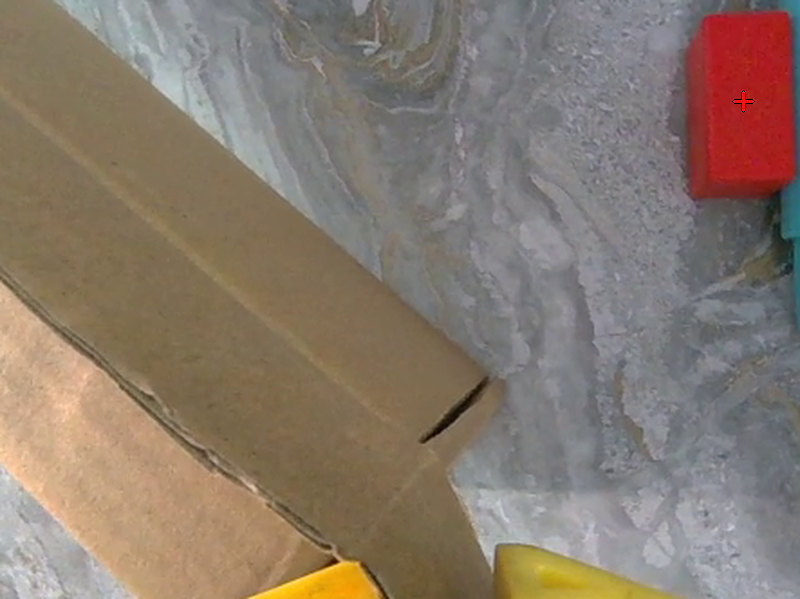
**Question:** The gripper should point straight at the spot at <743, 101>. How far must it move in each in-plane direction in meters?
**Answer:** 0.103 m right / 0.035 m up

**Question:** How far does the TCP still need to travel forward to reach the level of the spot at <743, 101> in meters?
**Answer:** 0.181 m

